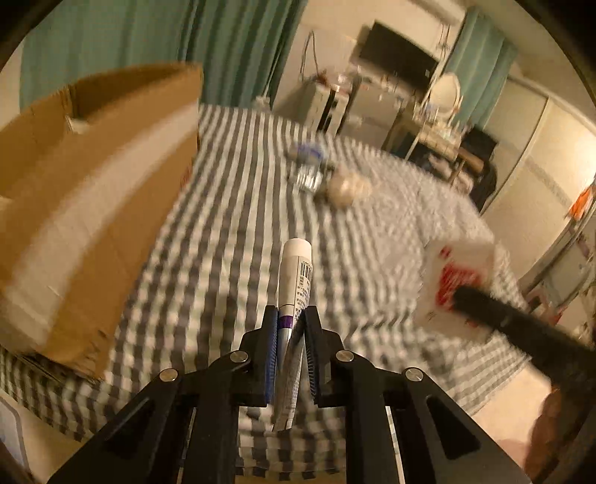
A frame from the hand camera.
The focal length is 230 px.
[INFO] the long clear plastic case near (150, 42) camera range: not in frame
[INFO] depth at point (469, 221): 0.461m
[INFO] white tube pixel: (296, 268)
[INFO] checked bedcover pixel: (231, 209)
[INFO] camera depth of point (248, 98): 1.627m
